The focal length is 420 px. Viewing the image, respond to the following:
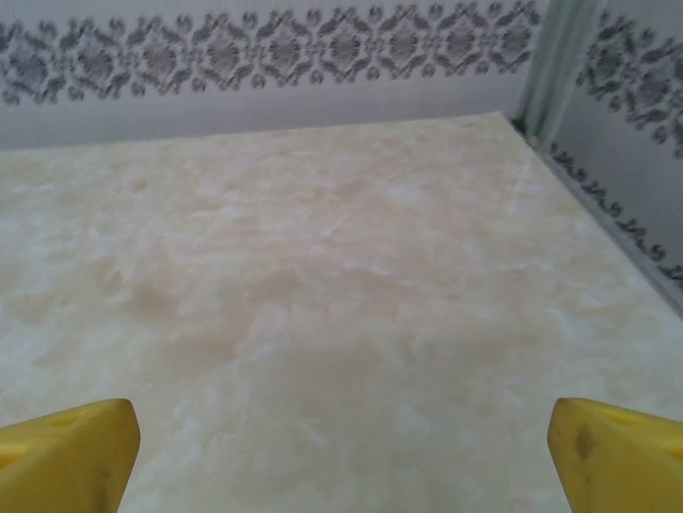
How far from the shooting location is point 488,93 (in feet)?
1.53

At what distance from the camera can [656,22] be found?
334 mm

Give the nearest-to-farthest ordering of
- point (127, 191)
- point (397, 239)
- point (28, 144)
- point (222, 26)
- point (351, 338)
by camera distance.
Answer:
point (351, 338) < point (397, 239) < point (127, 191) < point (222, 26) < point (28, 144)

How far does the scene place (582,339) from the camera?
0.25 metres

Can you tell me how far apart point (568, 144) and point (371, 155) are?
225mm

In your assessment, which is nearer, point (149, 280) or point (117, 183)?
point (149, 280)

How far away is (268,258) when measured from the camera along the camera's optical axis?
304mm

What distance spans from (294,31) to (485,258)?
0.923ft

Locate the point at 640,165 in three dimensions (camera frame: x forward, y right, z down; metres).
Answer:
(0.361, 0.260, -0.083)

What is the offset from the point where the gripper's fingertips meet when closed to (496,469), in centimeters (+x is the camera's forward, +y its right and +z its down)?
(10.7, 7.4, 6.5)

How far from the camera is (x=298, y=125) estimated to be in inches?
18.13

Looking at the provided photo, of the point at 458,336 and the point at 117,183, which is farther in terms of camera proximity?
the point at 117,183

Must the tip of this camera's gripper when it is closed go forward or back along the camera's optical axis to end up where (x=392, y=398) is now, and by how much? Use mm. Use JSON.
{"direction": "forward", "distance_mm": 134}

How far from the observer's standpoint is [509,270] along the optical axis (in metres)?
0.29

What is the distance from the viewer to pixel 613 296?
10.87 inches

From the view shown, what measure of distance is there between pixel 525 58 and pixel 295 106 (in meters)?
0.25

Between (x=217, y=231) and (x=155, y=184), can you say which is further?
(x=155, y=184)

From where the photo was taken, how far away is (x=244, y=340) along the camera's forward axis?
0.833 ft

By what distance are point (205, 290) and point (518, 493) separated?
214 millimetres

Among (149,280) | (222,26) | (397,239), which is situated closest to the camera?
(149,280)

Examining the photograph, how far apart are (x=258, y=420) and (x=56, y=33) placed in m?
0.39

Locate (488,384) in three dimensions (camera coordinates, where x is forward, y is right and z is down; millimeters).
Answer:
(232, 81, 68)

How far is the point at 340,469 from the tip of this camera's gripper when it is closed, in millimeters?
127

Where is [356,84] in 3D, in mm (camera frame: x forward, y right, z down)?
(441, 16, -185)

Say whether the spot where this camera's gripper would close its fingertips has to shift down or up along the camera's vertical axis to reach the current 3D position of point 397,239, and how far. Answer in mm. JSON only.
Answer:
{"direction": "up", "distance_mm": 51}

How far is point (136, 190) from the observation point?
363mm

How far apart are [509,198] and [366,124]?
17.3 centimetres
